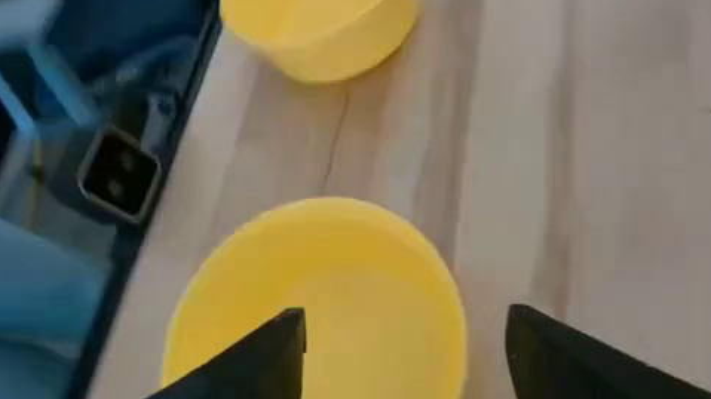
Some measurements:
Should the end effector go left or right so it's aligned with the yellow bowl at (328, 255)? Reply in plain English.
In this image, the yellow bowl at (328, 255) sits on the gripper's left.
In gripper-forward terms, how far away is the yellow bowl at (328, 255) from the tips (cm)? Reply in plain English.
Only counting the approach direction, the yellow bowl at (328, 255) is forward of the fingertip plane by 9.7cm.
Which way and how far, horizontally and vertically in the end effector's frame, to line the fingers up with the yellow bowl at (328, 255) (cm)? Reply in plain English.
The alignment correction needed for the yellow bowl at (328, 255) in the gripper's frame is 2.2cm left and 2.3cm down.
